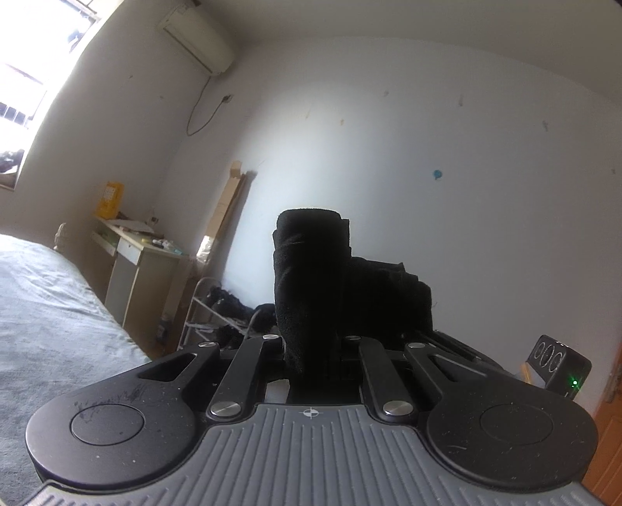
Could you estimate how far point (129, 194) is from the camera?
[A] 61 ft [B] 28 ft [C] 6 ft [D] 13 ft
C
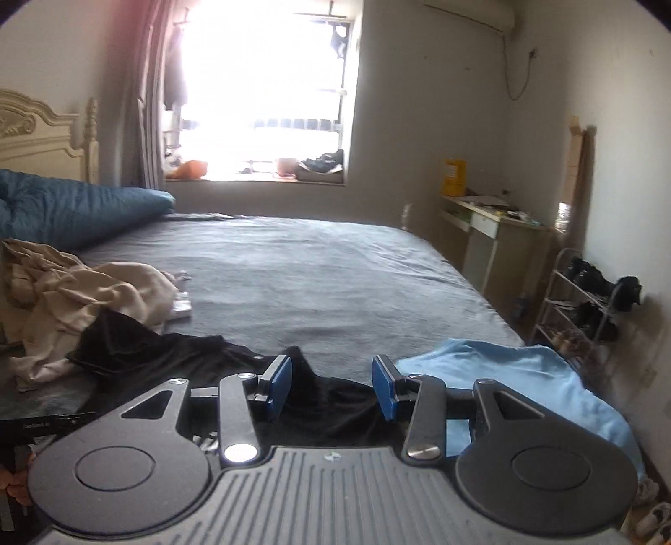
Could you estimate how far point (377, 244) is from the camera?
[A] 2 ft [B] 4 ft [C] 7 ft [D] 1 ft
B
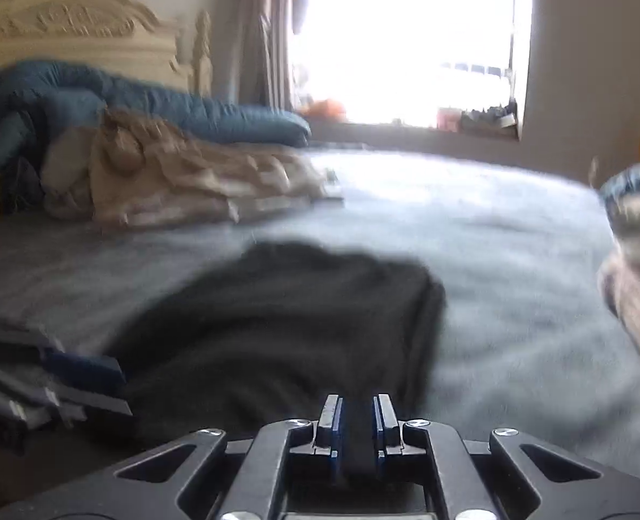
Could you estimate how far point (421, 22) is from the camera?
[A] 8 ft [B] 14 ft
A
